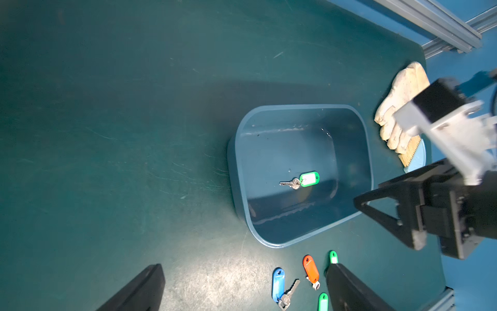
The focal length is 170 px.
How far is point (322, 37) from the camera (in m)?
0.35
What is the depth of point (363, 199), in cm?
22.2
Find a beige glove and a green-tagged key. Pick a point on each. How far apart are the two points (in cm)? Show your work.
Beige glove: pixel (411, 81), depth: about 45.3 cm
Green-tagged key: pixel (309, 178), depth: about 31.2 cm
Difference in the image plane: about 39.1 cm
Depth difference = 45.3 - 31.2 = 14.1 cm
Straight-line distance = sqrt(difference in the image plane^2 + depth difference^2) = sqrt(39.1^2 + 14.1^2) = 41.6 cm
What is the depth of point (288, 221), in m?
0.27
